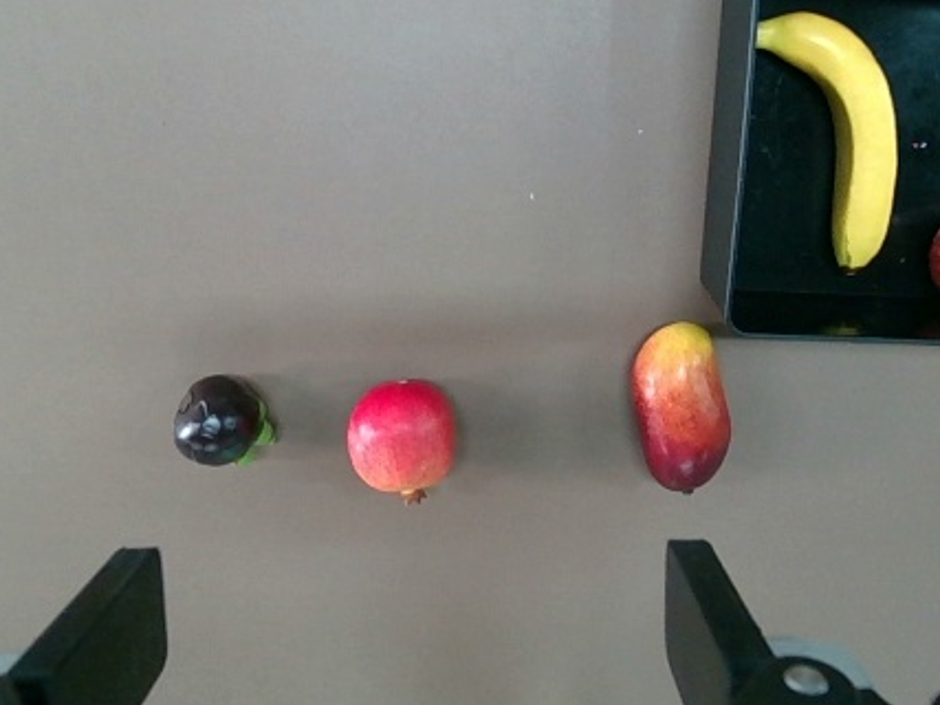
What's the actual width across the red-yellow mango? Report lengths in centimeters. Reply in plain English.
The red-yellow mango measures 6.4 centimetres across.
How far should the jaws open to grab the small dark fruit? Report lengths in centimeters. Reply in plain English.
The span of the small dark fruit from edge to edge is 6.6 centimetres.
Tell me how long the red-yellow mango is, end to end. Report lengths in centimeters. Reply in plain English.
The real-world length of the red-yellow mango comes to approximately 11.3 centimetres.
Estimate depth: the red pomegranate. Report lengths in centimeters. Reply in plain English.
From the lens, the red pomegranate is about 57.4 centimetres away.
